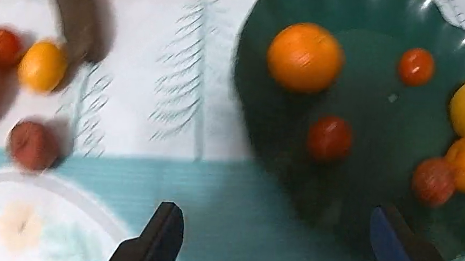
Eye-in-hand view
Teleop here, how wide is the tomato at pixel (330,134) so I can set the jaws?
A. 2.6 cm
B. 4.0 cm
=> A
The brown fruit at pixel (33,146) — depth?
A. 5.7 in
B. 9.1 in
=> A
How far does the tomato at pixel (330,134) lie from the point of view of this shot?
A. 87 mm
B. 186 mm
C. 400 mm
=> B
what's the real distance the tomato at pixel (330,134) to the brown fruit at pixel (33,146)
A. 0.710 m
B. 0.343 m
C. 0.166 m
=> C
